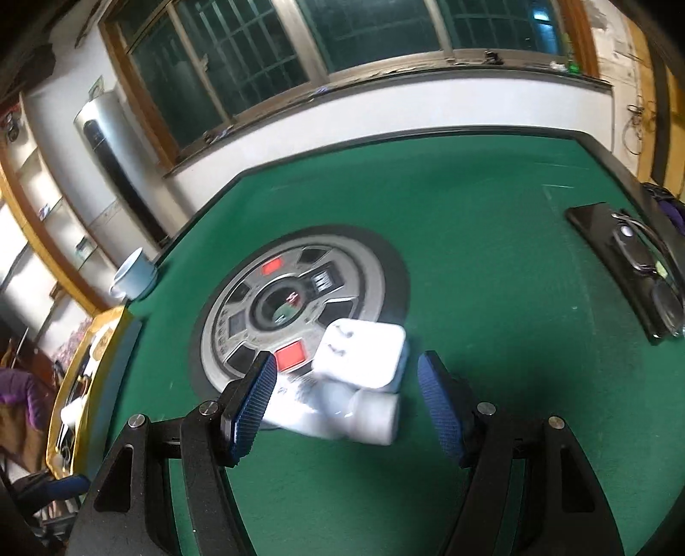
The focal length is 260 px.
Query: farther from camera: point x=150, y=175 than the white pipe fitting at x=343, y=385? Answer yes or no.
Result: Yes.
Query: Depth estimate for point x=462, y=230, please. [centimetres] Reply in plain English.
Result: Relative to the camera, point x=462, y=230 sits at a depth of 23.4 centimetres.
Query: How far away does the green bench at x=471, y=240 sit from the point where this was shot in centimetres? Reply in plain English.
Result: Relative to the camera, the green bench at x=471, y=240 sits at a depth of 22.2 centimetres.
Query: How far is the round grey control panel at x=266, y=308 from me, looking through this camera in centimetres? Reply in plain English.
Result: Looking through the camera, the round grey control panel at x=266, y=308 is about 24.8 centimetres away.
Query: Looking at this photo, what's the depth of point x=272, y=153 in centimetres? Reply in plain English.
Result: Point x=272, y=153 lies at roughly 125.0 centimetres from the camera.
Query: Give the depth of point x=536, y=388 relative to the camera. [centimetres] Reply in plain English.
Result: Measured from the camera, point x=536, y=388 is 12.2 centimetres away.
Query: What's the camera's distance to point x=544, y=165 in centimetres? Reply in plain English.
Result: The estimated depth of point x=544, y=165 from the camera is 26.3 centimetres.
